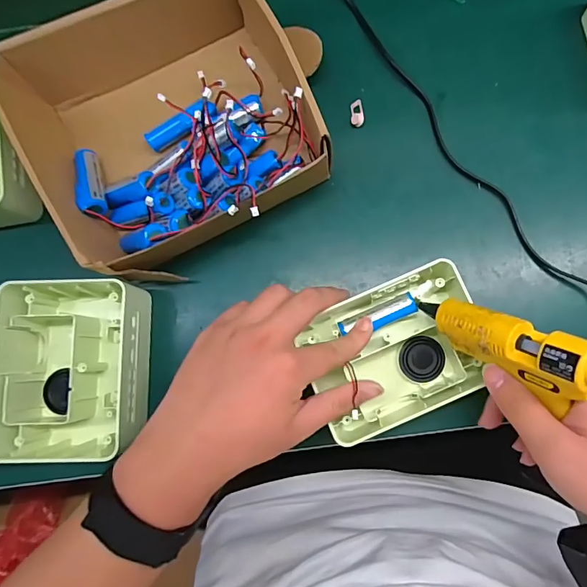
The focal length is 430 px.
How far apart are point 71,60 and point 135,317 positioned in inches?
8.96

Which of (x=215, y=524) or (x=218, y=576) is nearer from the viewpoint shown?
(x=218, y=576)

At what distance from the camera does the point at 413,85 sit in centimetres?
39.7

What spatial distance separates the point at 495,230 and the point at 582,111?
147mm

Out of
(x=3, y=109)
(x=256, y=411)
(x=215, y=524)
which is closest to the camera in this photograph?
(x=256, y=411)

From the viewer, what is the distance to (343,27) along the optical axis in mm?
417

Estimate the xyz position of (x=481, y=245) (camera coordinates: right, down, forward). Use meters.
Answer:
(0.172, -0.043, 0.372)

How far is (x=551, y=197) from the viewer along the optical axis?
1.215ft

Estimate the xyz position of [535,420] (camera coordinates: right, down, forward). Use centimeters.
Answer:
(15.6, 8.2, 25.7)

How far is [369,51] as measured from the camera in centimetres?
40.6

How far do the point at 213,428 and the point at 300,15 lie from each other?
0.398 metres

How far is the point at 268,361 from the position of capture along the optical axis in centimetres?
28.6

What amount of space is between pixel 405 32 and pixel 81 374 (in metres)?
0.427

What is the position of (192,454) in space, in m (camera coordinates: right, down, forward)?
(-0.062, 0.103, 0.282)

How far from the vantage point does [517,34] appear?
0.392 metres

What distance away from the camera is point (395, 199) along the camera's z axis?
0.388 metres

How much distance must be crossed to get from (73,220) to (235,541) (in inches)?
13.45

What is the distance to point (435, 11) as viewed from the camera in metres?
0.408

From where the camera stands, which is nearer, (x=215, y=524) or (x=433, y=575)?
(x=433, y=575)

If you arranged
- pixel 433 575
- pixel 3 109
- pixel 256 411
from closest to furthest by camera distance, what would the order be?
pixel 256 411 → pixel 433 575 → pixel 3 109

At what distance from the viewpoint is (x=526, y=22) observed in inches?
15.49

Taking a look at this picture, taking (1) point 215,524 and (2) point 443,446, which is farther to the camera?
(1) point 215,524

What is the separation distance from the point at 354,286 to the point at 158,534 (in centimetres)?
23.4
